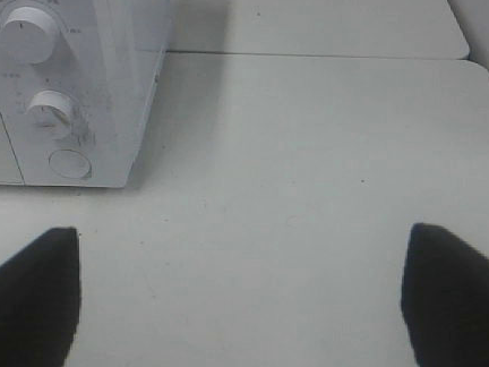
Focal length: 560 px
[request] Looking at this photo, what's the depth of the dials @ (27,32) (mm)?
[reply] 390
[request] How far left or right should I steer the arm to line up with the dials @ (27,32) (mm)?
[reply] 141 left
